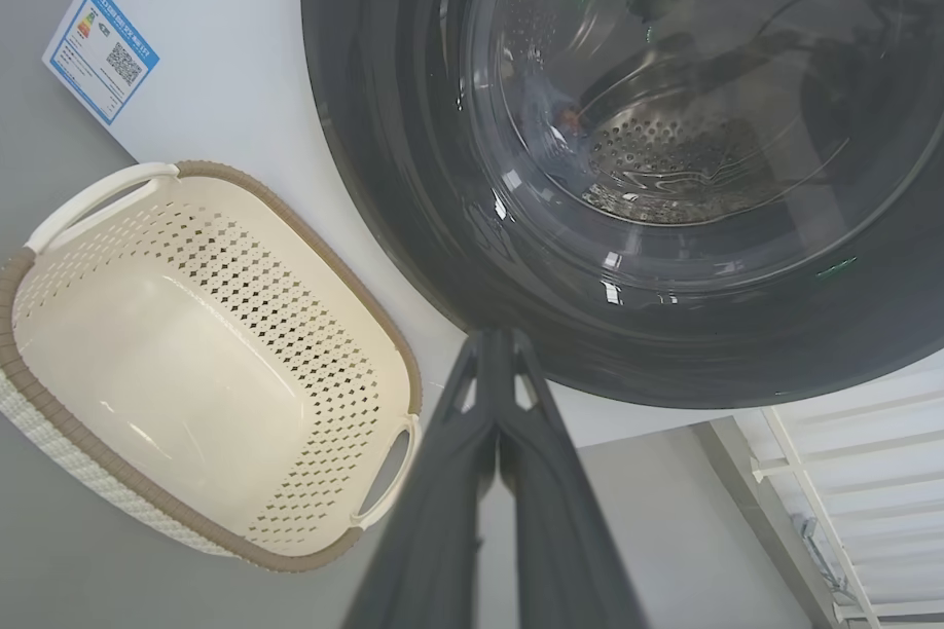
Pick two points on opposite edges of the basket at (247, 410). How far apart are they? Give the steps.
Physical size ≈ 29.6 cm
Edges: (49, 217), (367, 527)
Size in pixels = sqrt((367 - 49)^2 + (527 - 217)^2) = 444 px
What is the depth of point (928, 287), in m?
0.308
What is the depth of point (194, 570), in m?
0.376
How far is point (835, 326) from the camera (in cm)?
33.8
